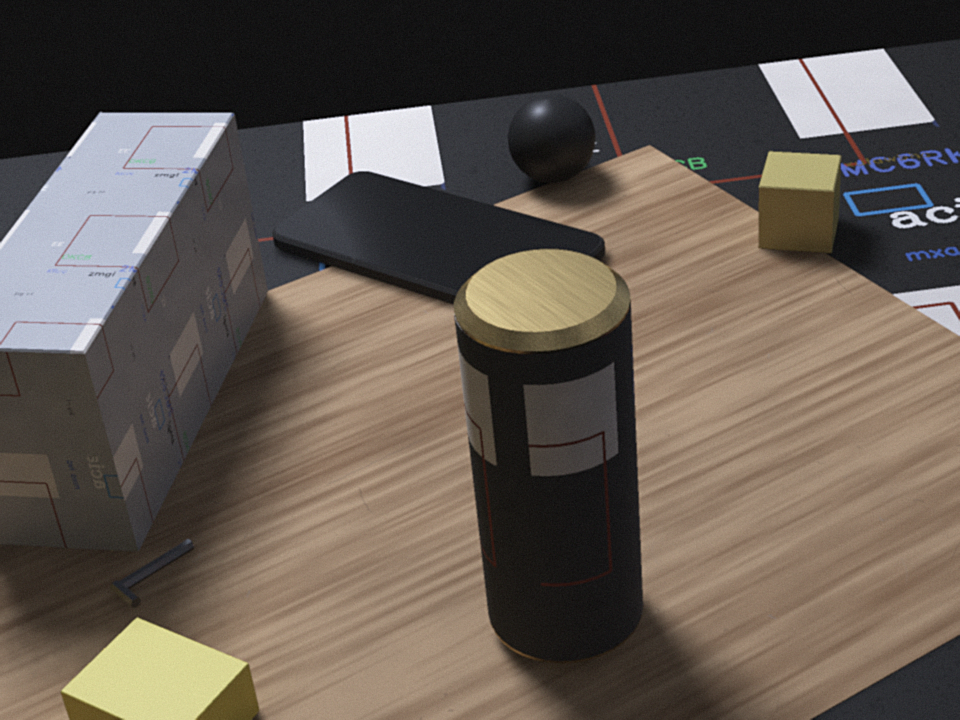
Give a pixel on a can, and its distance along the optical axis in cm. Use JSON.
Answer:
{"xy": [553, 451], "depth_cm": 50.1}

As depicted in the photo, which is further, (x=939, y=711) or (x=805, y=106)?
(x=805, y=106)

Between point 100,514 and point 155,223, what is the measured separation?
0.112m

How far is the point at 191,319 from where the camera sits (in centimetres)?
66.9

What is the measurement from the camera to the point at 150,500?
0.632m

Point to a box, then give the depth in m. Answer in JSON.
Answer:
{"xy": [120, 324], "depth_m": 0.599}

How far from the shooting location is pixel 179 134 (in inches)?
27.47

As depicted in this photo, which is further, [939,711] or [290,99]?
[290,99]

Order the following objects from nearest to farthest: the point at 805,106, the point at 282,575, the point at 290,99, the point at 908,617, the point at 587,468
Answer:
the point at 587,468 < the point at 908,617 < the point at 282,575 < the point at 805,106 < the point at 290,99

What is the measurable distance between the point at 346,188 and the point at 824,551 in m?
0.332

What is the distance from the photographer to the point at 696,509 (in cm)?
61.6

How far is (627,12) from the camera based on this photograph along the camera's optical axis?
1.085 meters

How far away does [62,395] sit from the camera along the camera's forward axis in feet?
1.914

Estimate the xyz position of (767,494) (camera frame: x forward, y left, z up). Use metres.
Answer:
(0.619, -0.106, -0.050)

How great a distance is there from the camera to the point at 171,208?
2.121ft

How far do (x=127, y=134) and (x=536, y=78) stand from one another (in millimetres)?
452

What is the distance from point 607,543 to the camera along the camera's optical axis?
0.528m

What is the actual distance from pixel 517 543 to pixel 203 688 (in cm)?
11.0

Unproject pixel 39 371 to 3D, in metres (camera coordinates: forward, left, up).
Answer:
(0.579, 0.152, -0.004)
